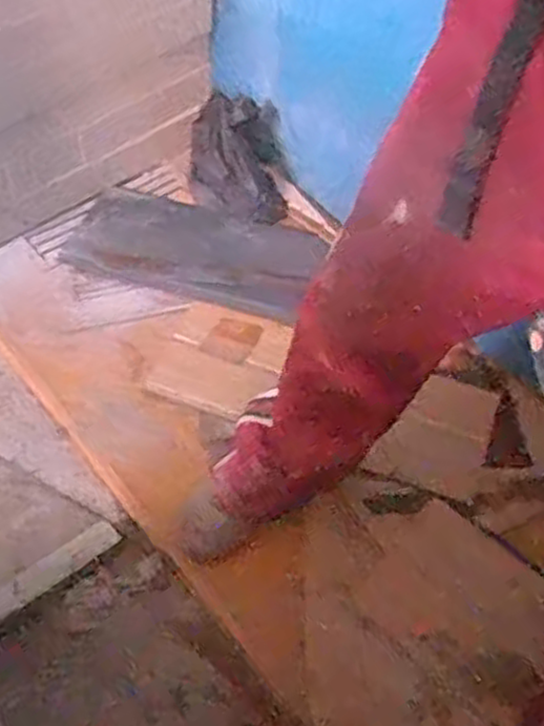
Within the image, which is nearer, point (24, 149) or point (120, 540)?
point (120, 540)

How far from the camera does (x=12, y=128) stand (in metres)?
1.243

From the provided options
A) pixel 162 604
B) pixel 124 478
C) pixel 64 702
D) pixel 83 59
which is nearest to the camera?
pixel 64 702

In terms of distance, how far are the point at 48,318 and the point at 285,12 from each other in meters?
0.656

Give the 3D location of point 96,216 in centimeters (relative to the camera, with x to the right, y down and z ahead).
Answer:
(-32.1, -26.2, 140.9)

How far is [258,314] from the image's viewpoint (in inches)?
50.55

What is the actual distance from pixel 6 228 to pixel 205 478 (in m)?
0.574

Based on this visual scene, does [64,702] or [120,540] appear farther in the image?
[120,540]

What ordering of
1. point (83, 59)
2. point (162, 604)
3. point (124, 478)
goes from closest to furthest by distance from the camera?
point (162, 604), point (124, 478), point (83, 59)

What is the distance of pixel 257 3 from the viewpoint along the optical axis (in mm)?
1346

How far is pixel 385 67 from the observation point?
1366mm

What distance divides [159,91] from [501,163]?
966 millimetres

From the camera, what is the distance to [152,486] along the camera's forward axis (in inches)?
44.52

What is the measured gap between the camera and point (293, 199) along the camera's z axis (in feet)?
4.609

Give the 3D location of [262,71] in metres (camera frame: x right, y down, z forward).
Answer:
(-0.021, -0.508, 1.391)

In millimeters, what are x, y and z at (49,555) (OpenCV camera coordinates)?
(-307, 265, 1055)

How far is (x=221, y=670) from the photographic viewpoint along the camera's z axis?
37.65 inches

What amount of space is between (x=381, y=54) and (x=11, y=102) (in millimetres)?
620

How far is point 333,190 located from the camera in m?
1.398

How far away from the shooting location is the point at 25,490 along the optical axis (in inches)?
44.23

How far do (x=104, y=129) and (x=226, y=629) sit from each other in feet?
2.862

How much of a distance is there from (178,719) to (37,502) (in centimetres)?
37.2

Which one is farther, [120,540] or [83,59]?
[83,59]
